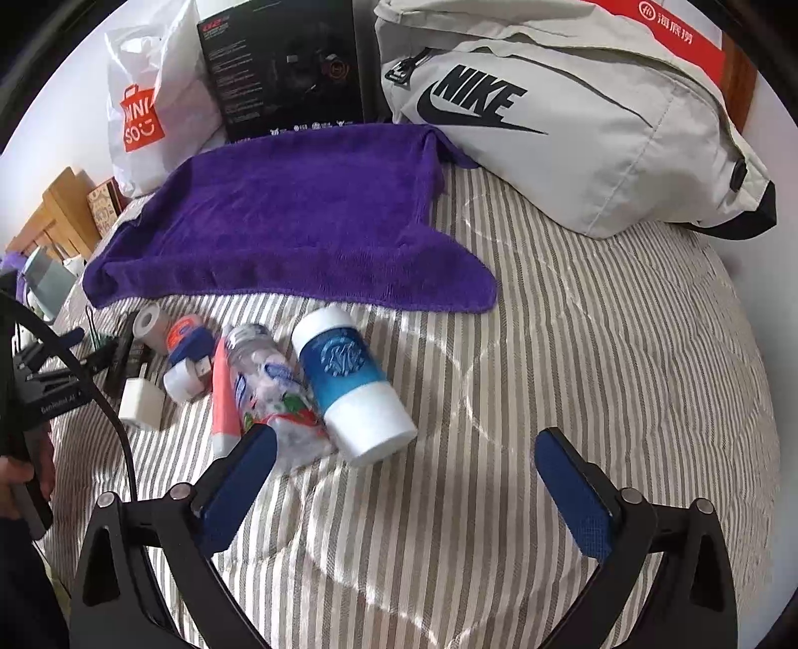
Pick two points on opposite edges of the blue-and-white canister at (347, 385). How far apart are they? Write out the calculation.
Real span ≈ 3.2 cm
Endpoints: (317, 403), (378, 367)
Span in the image = sqrt((378 - 317)^2 + (403 - 367)^2) = 71 px
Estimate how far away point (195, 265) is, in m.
0.176
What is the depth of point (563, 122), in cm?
15.8
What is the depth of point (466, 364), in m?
0.167
